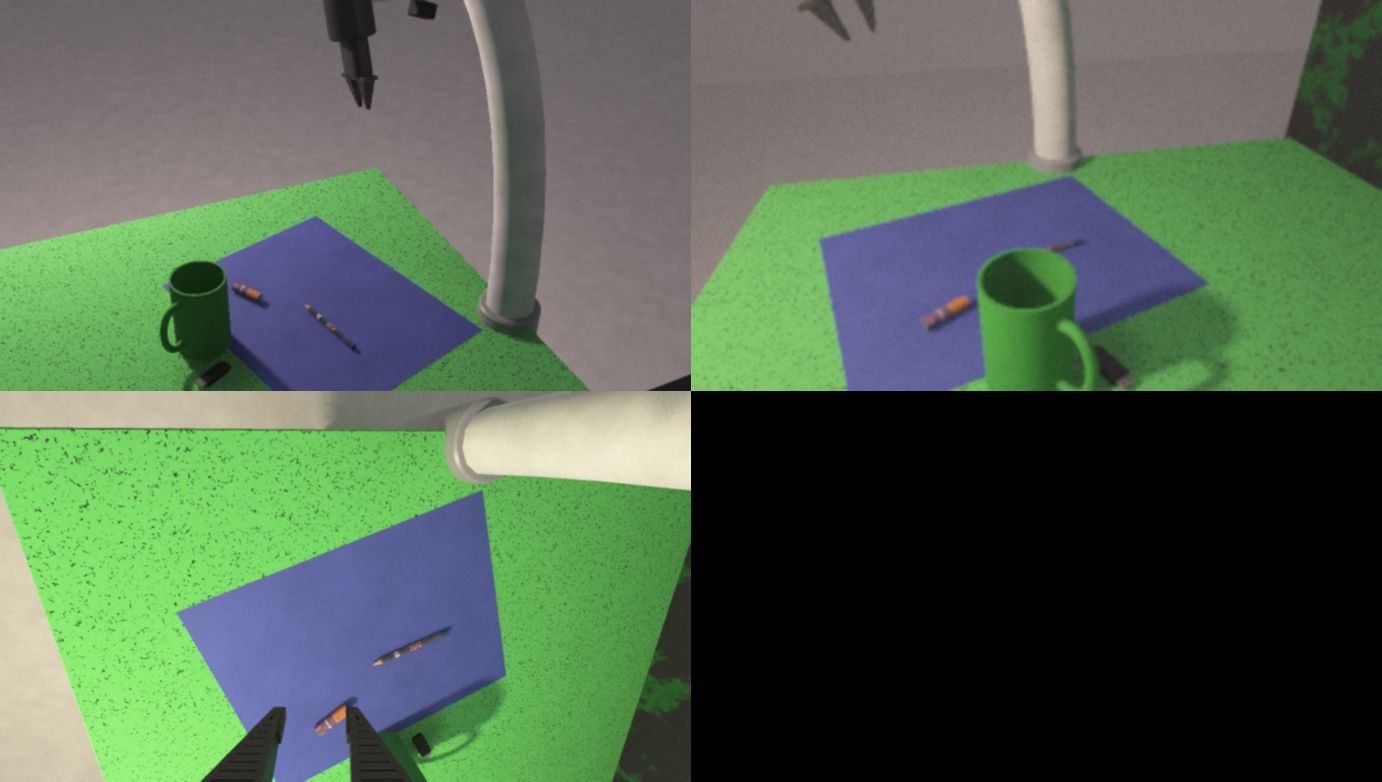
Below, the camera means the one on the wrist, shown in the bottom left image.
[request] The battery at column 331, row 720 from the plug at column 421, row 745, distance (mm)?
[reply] 169 millimeters
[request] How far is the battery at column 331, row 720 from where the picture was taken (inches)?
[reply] 17.4 inches
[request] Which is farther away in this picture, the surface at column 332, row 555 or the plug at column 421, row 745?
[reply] The plug at column 421, row 745
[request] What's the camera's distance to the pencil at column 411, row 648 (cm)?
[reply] 45.1 centimeters
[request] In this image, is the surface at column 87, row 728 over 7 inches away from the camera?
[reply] Yes
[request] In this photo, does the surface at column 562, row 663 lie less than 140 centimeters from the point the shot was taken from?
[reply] Yes
